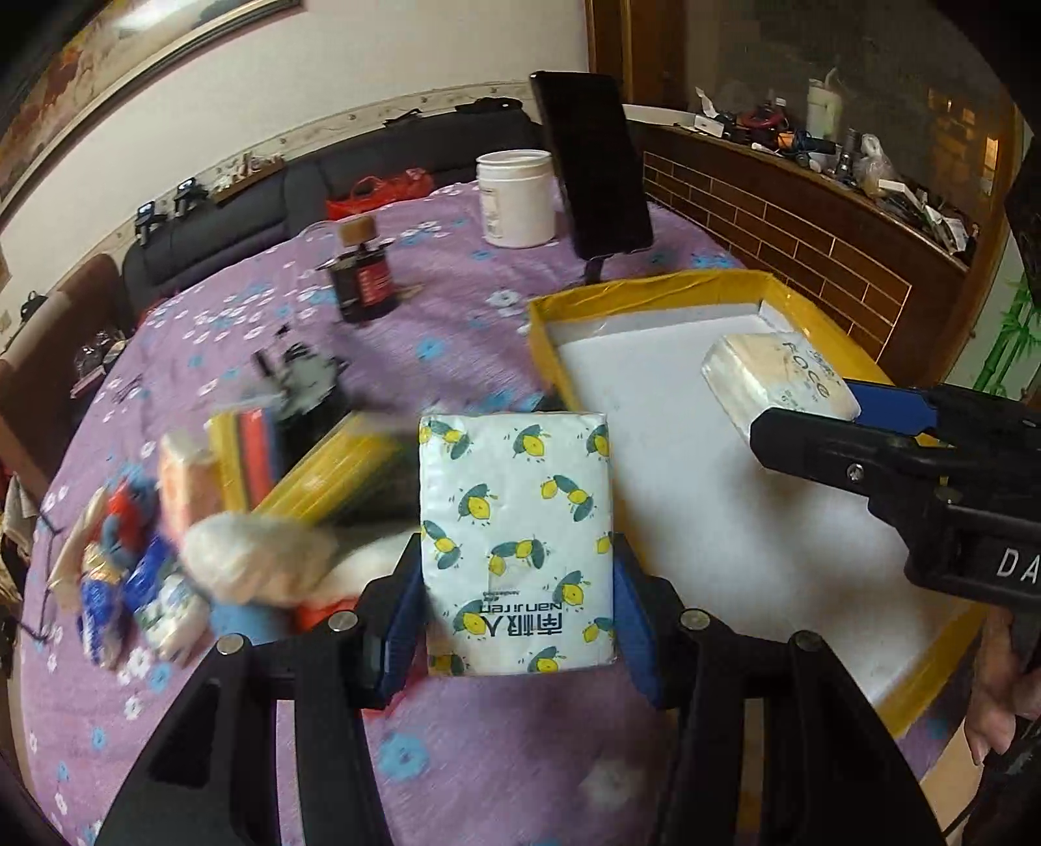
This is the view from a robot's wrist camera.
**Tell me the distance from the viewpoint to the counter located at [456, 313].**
The depth is 33.2 centimetres.

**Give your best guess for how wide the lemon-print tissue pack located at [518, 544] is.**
I'd say 5.0 centimetres.

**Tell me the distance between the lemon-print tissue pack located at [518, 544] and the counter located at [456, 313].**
It comes to 27.4 centimetres.

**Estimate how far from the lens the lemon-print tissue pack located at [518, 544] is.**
The lemon-print tissue pack located at [518, 544] sits about 9.9 centimetres away.

